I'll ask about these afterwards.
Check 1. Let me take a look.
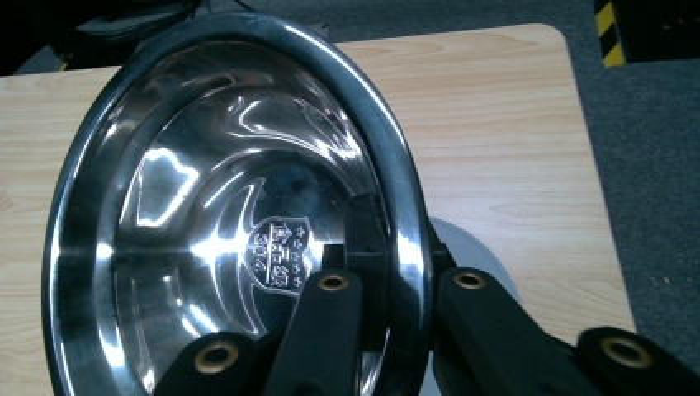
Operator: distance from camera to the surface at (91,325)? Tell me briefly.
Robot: About 14.6 cm from the camera.
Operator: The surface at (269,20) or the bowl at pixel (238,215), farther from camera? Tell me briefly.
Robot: Probably the bowl at pixel (238,215).
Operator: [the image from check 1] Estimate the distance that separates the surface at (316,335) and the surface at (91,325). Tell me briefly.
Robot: Close to 13.8 cm.
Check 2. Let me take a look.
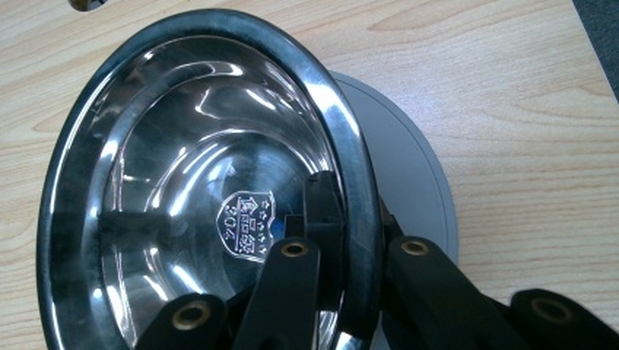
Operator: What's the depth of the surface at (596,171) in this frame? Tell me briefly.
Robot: Depth: 11.7 cm.
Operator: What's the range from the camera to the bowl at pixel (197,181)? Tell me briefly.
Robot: It's 16.1 cm away.
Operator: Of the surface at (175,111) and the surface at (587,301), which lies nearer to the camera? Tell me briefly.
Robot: The closer one is the surface at (587,301).
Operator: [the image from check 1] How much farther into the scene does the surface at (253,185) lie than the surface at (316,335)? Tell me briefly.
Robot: Something like 10.8 cm.
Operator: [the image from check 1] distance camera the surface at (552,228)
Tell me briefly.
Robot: It's roughly 26.1 cm from the lens.
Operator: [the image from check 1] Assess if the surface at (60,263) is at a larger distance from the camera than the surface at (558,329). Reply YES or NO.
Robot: NO
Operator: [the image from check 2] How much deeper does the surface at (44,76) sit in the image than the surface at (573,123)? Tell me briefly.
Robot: Roughly 9.0 cm.
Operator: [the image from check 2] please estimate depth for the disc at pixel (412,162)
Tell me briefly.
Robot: Estimated at 13.1 cm.
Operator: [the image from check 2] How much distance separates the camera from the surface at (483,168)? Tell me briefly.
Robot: About 12.8 cm.
